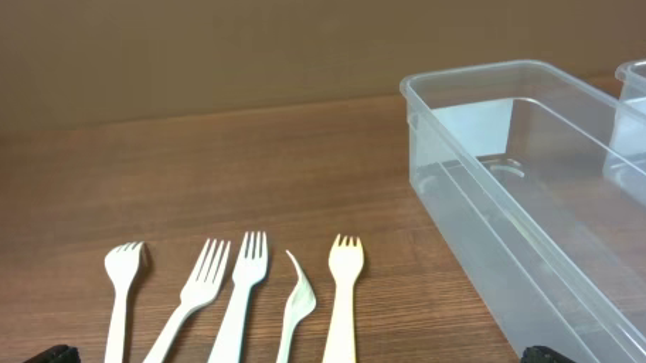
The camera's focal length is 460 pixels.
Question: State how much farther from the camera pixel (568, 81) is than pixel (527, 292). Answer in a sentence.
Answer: The camera's distance to pixel (568, 81) is greater than its distance to pixel (527, 292) by 124 mm.

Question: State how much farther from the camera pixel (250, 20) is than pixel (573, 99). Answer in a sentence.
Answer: The camera's distance to pixel (250, 20) is greater than its distance to pixel (573, 99) by 180 mm.

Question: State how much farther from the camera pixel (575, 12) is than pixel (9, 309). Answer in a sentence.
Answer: The camera's distance to pixel (575, 12) is greater than its distance to pixel (9, 309) by 251 mm.

